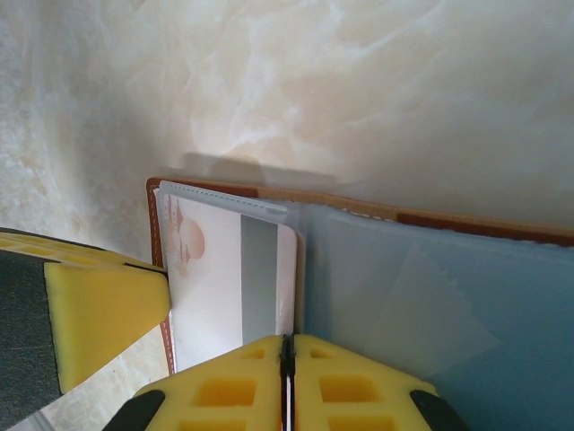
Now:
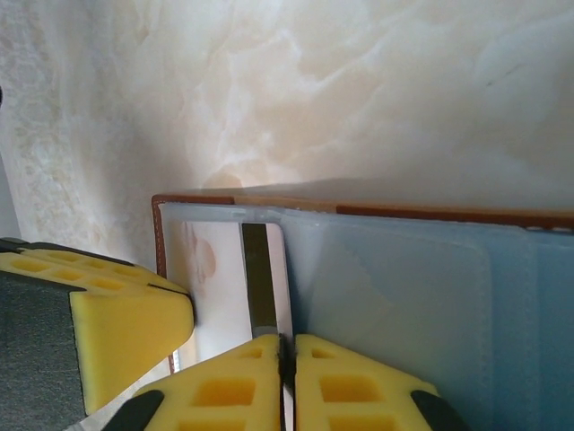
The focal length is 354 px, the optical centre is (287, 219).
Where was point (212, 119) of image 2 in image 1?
[225, 93]
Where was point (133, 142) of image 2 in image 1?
[124, 121]
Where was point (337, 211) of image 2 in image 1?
moved
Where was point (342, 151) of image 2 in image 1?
[388, 125]
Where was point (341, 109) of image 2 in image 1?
[389, 79]
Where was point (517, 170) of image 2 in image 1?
out of view
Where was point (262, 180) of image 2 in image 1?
[285, 159]
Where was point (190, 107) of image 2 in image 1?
[198, 80]
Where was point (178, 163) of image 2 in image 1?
[180, 143]
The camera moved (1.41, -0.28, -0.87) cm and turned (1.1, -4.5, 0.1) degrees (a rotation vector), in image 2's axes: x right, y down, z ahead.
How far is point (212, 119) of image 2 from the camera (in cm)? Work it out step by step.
In image 1: (225, 93)
Lens distortion: small
With the camera's turn undone = (225, 93) rotated by (-1.1, 4.5, -0.1) degrees = (253, 102)
Disparity in x = 253 - 212 = 41 px
Pixels from centre = 253 - 287 = -34 px
Depth = (focal length × move right - pixels from centre × move ahead) / disparity = (354 × 1.41 - (-34) × (-0.87)) / 41 = (499.14 - 29.58) / 41 = 469.56 / 41 = 11.5 cm
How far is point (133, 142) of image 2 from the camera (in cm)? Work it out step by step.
In image 1: (124, 121)
Lens distortion: small
With the camera's turn undone = (124, 121) rotated by (-1.1, 4.5, -0.1) degrees = (157, 132)
Disparity in x = 157 - 133 = 24 px
Pixels from centre = 157 - 287 = -130 px
Depth = (focal length × move right - pixels from centre × move ahead) / disparity = (354 × 1.41 - (-130) × (-0.87)) / 24 = (499.14 - 113.1) / 24 = 386.04 / 24 = 16.1 cm
